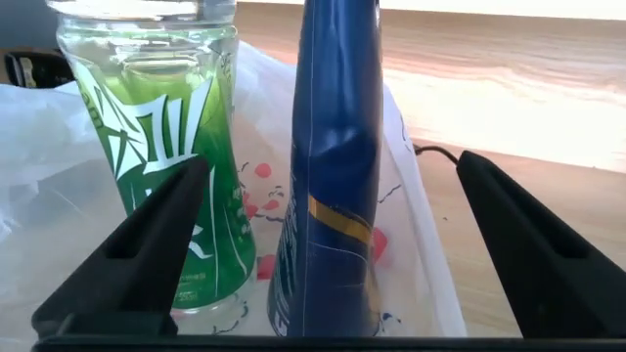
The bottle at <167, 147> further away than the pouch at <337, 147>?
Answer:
yes
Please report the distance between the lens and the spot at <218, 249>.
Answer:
The spot at <218, 249> appears at a camera distance of 0.185 meters.
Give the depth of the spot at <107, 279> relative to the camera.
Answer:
The estimated depth of the spot at <107, 279> from the camera is 0.068 meters.
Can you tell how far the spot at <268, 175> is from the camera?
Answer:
The spot at <268, 175> is at a depth of 0.296 meters.
